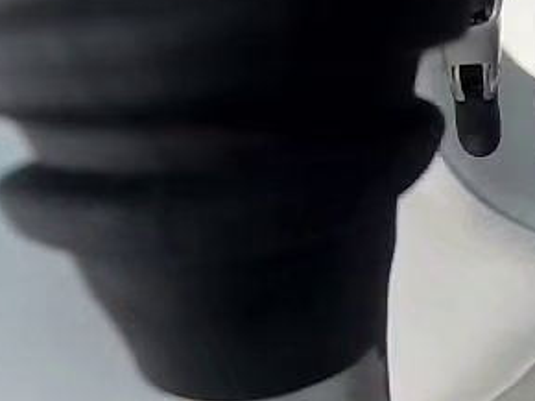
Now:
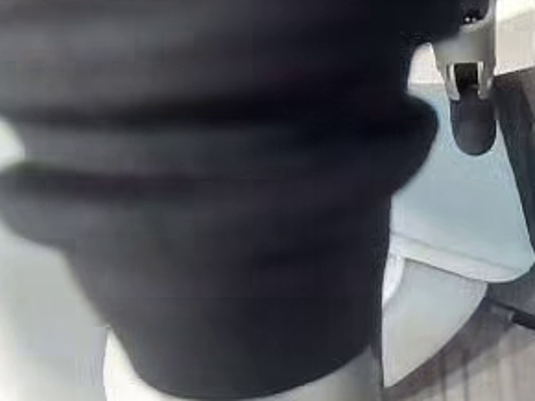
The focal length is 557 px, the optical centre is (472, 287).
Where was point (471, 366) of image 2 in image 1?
out of view
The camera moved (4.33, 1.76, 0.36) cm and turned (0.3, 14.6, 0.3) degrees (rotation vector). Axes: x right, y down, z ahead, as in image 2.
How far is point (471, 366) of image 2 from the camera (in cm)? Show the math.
Match in image 1: out of view, so can't triangulate
Depth ≈ 90.2 cm
